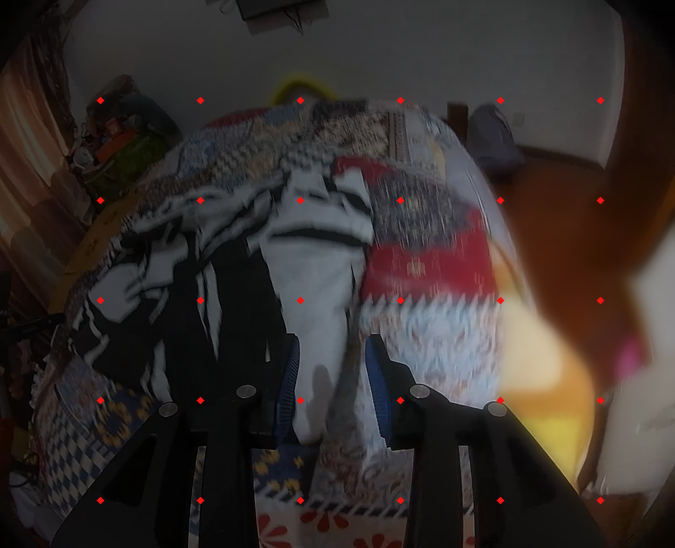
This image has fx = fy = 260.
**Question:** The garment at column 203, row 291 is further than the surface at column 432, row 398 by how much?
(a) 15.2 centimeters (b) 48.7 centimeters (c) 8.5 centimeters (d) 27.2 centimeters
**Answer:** a

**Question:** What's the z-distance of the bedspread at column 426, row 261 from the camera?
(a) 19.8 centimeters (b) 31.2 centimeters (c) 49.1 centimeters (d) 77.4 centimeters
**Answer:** a

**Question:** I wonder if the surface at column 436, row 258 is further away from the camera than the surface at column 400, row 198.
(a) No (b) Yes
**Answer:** a

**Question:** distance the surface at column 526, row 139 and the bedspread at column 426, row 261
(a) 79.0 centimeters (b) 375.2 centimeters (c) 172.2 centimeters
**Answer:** c

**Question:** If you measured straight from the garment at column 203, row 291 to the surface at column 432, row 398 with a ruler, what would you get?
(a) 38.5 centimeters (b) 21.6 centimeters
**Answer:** b

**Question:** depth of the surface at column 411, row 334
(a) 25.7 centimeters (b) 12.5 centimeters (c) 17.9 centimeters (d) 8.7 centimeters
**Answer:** c

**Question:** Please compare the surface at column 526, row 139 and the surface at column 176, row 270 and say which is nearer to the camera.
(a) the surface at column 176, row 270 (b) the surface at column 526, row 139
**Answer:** a

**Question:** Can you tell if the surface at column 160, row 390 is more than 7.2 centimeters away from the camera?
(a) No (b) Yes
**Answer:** b

